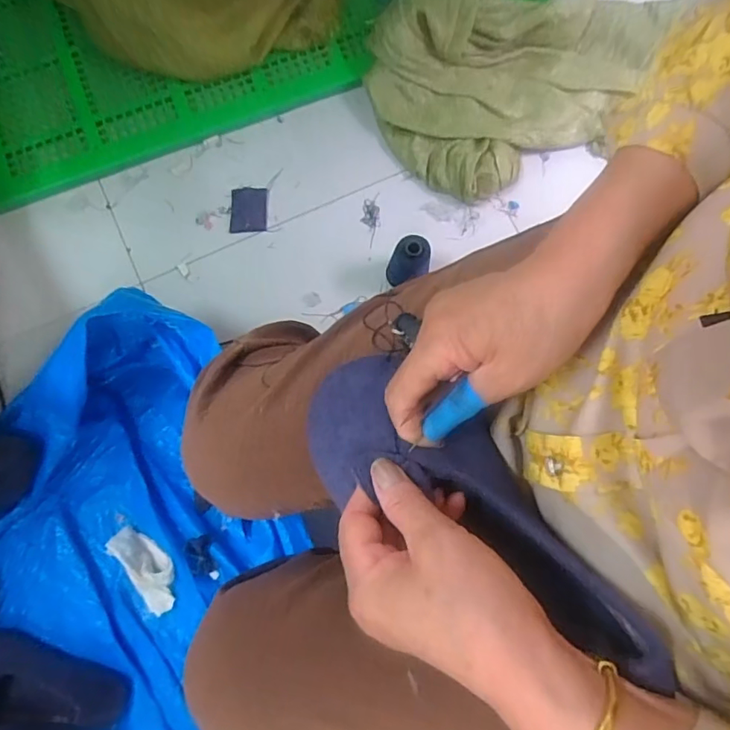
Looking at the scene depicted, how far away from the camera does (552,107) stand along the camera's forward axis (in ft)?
2.867

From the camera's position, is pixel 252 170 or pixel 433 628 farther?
pixel 252 170

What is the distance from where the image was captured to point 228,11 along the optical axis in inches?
32.71

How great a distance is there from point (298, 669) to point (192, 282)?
68.6cm

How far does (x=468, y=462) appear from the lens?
0.298 metres

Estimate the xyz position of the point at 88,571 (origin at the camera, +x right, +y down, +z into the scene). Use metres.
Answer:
(-0.410, 0.306, 0.755)

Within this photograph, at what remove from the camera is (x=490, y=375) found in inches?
10.16

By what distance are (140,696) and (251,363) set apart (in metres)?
0.617

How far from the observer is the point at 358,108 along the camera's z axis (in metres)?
0.898

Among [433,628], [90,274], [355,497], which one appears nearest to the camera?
[433,628]

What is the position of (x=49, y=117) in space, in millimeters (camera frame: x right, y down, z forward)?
(-546, -429, 883)

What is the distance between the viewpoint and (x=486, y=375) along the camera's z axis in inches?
10.28

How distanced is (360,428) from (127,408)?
2.047 feet

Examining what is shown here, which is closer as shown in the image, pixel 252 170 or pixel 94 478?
pixel 94 478

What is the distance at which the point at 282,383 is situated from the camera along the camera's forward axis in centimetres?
33.2

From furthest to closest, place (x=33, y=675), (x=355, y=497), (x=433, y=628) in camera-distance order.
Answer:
(x=33, y=675)
(x=355, y=497)
(x=433, y=628)

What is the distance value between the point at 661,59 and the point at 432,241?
0.597 m

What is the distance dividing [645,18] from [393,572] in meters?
1.096

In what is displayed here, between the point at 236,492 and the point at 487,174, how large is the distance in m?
0.709

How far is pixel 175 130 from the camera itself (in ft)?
2.962

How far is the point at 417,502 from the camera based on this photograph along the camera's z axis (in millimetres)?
258

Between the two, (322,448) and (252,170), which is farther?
(252,170)

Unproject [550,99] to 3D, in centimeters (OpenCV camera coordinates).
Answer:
(32.3, -46.1, 88.5)
